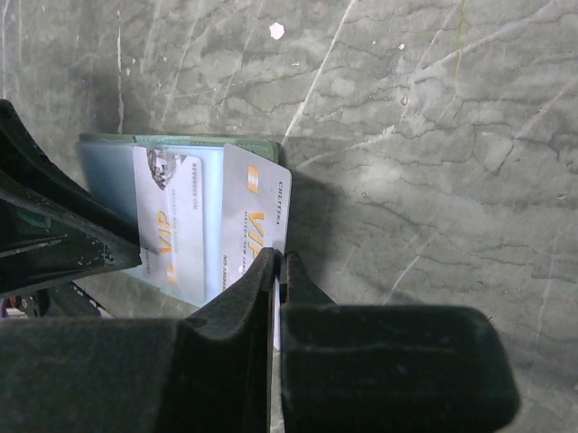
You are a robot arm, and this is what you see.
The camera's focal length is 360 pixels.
- What's the distance from my viewpoint to point (160, 155)?
Options: 205 mm | 725 mm | 386 mm
- 205 mm
- Tell me the distance from the viewpoint to point (252, 212).
Options: 109 mm | 169 mm
- 169 mm
- Need depth of point (229, 37) from the camera.
Options: 96 mm | 164 mm | 56 mm | 33 mm
- 164 mm
- Depth-wise, point (375, 72) or point (147, 99): which comes first?
Options: point (147, 99) | point (375, 72)
- point (375, 72)
- please estimate depth for point (237, 159)
Options: 262 mm | 70 mm | 169 mm | 109 mm
- 169 mm
- So how far is point (375, 72) from point (237, 159)?
Options: 74 mm | 52 mm
- 74 mm
